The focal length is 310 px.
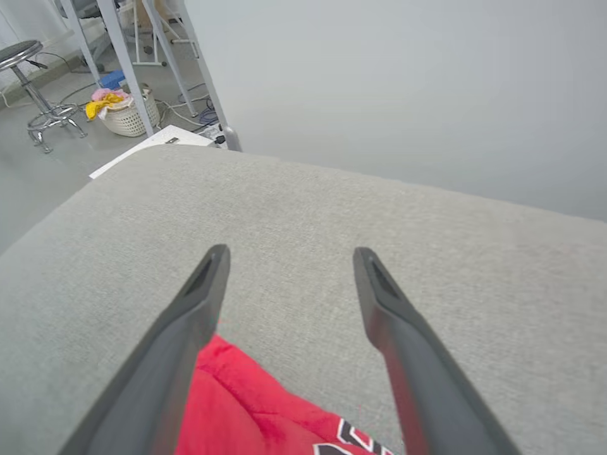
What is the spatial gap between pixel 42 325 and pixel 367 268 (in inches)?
16.64

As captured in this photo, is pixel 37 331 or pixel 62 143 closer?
pixel 37 331

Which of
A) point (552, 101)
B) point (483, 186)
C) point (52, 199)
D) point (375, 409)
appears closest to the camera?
point (375, 409)

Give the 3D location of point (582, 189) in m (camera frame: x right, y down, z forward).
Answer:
(0.438, -0.060, 0.507)

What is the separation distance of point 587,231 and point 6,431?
0.628 m

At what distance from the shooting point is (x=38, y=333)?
33.2 centimetres

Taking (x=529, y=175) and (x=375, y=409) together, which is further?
(x=529, y=175)

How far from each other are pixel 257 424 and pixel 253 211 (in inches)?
9.89

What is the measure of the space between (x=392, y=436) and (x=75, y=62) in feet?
10.581

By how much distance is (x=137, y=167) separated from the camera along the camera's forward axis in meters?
0.543

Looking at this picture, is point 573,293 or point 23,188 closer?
point 573,293

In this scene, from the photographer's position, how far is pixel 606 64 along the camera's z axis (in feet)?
1.268

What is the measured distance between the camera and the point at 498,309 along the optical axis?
0.277 metres

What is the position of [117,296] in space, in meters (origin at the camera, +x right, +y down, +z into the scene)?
(-0.216, 0.081, 0.342)

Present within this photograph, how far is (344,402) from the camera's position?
0.242 m

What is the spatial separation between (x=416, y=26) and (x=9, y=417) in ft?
2.285

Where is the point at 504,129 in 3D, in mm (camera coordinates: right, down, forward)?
(313, -153, 503)

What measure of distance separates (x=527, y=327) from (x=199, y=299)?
287 millimetres

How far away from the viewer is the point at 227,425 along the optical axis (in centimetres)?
19.9

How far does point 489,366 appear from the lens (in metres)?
0.247

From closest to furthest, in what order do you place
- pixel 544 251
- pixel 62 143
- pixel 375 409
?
pixel 375 409, pixel 544 251, pixel 62 143

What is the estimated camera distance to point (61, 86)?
6.989 feet

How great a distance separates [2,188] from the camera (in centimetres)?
140.2
